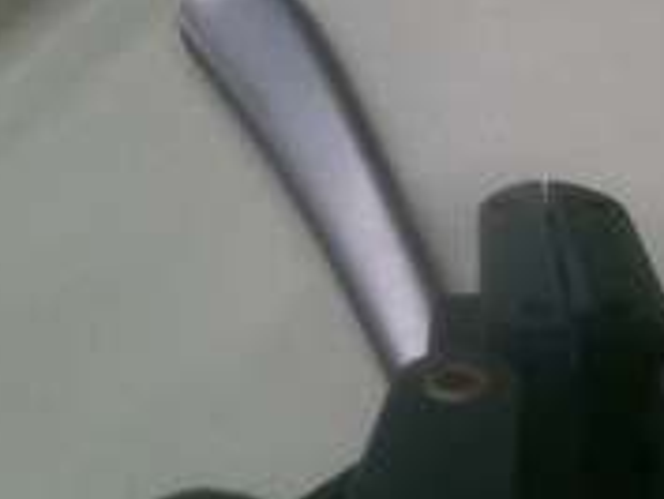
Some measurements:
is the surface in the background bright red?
no, it's pale greyish
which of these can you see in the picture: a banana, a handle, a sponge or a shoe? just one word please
handle
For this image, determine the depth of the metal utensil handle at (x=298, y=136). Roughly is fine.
120 millimetres
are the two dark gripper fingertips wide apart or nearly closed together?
nearly closed together
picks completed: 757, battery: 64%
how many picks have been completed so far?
757 picks have been completed so far.
